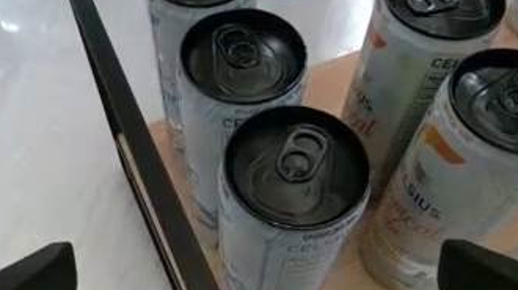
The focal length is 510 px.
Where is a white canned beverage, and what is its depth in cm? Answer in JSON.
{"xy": [506, 126], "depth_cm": 19.8}
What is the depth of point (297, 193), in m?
0.185
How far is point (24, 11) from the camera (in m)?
0.539
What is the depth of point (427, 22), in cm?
22.6
